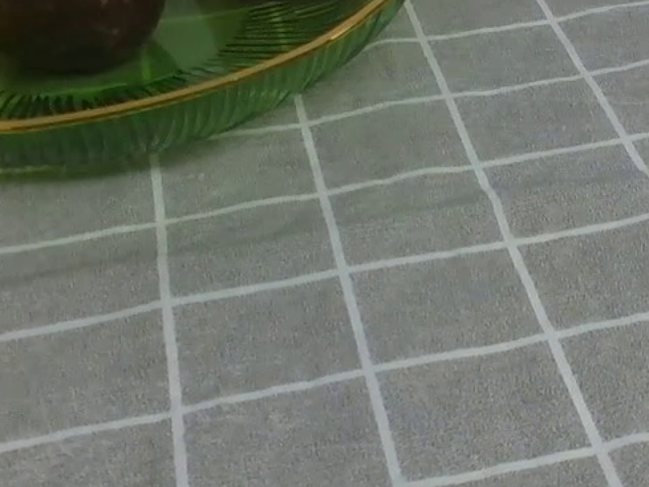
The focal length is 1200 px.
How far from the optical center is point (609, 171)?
1.170ft

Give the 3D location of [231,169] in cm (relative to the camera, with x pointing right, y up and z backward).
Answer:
(-2.9, 2.3, -37.9)

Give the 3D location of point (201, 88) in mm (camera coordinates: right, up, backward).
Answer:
(-35, 44, -351)

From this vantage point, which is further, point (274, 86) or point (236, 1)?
point (236, 1)

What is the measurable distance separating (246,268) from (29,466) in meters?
0.081

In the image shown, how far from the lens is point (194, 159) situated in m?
0.385

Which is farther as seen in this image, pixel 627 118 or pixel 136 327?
pixel 627 118

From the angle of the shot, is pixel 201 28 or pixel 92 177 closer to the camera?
pixel 92 177

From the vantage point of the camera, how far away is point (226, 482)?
0.282 meters

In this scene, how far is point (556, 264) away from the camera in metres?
0.327

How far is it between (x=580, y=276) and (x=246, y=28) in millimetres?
179

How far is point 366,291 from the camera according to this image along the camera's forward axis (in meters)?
0.328

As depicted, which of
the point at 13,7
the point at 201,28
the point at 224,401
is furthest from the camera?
the point at 201,28

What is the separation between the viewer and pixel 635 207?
0.343 m

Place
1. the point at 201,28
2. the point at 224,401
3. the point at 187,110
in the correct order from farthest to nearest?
1. the point at 201,28
2. the point at 187,110
3. the point at 224,401

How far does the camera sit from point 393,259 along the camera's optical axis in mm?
337

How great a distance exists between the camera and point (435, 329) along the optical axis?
313 mm

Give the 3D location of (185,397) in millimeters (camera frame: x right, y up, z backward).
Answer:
(-35, -39, -306)

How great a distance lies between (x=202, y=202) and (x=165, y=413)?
0.085m

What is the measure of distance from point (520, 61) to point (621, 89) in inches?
1.50

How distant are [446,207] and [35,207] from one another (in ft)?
0.408

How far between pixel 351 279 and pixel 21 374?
89 mm

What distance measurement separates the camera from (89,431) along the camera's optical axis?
0.986ft
